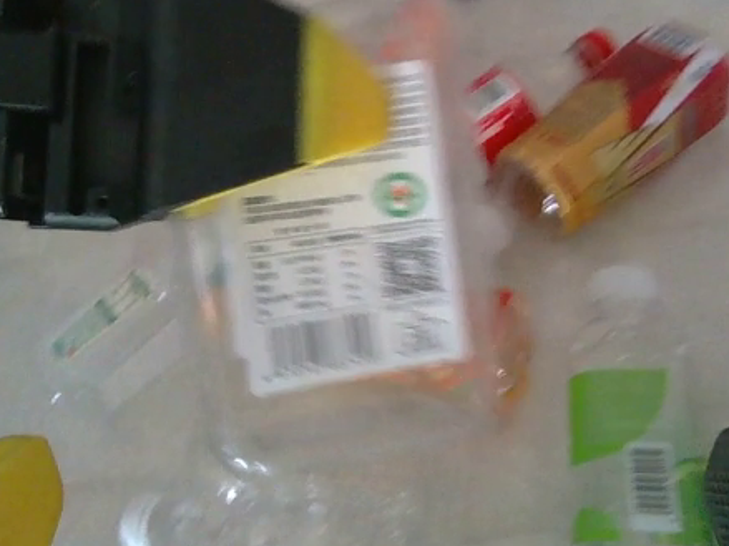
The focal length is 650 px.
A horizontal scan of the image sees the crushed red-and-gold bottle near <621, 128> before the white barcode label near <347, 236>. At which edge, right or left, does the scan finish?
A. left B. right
A.
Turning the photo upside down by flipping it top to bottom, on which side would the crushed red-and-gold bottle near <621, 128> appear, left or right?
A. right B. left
A.
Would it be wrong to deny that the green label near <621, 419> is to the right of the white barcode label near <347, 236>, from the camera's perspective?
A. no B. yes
B.
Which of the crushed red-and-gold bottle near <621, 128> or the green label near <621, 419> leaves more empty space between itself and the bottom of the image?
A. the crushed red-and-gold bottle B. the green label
A.
